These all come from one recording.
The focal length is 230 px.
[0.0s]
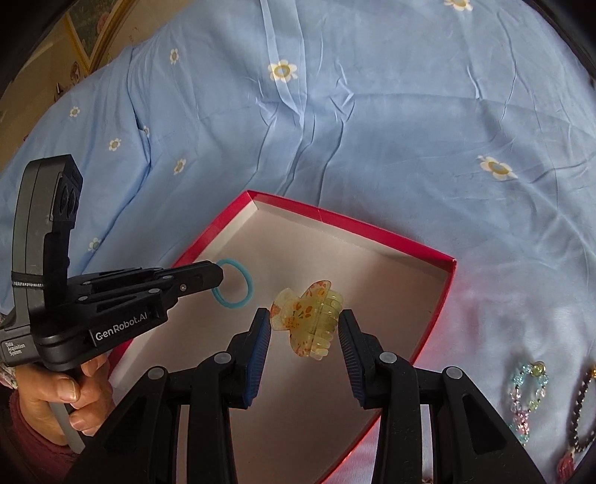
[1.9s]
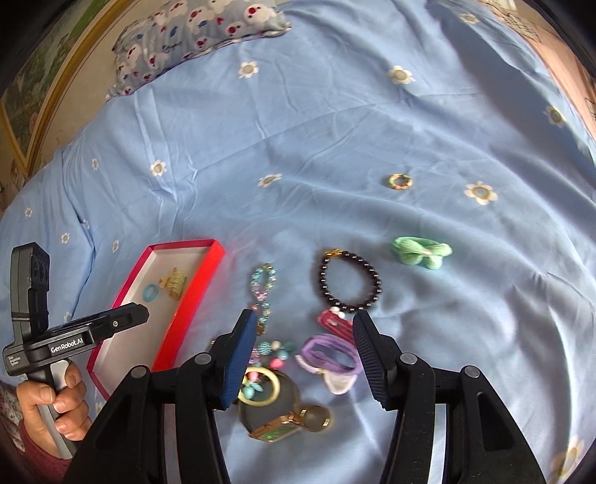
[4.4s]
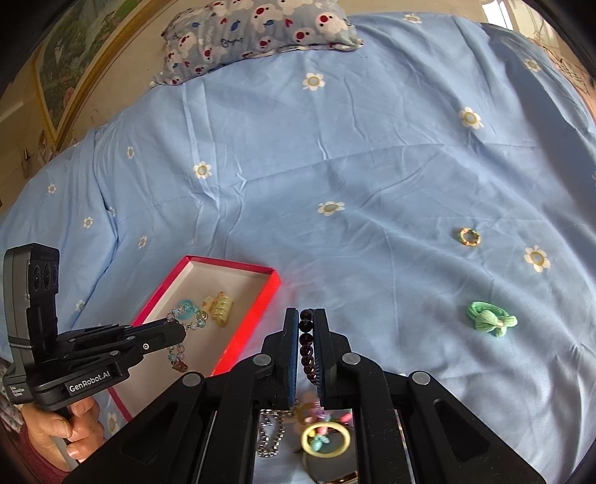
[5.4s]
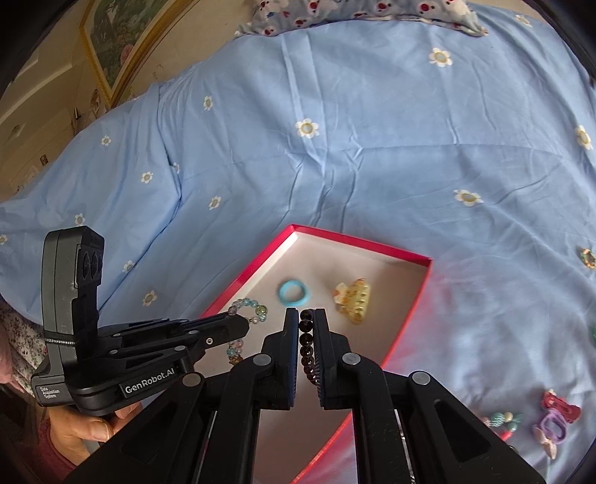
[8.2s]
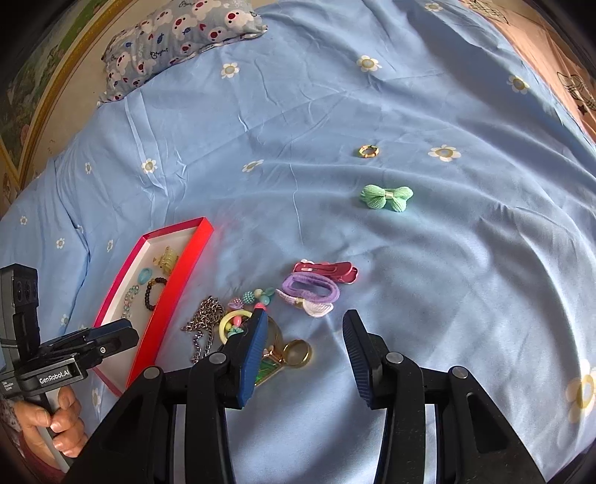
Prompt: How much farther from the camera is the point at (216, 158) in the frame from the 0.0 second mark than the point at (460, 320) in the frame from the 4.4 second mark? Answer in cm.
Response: 22 centimetres

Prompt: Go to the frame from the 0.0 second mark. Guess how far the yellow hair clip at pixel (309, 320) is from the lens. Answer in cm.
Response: 12 centimetres

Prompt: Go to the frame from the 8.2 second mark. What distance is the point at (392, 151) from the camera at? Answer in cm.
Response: 28 centimetres

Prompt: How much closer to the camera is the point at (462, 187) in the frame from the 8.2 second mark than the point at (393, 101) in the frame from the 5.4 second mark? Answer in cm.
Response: 16 centimetres

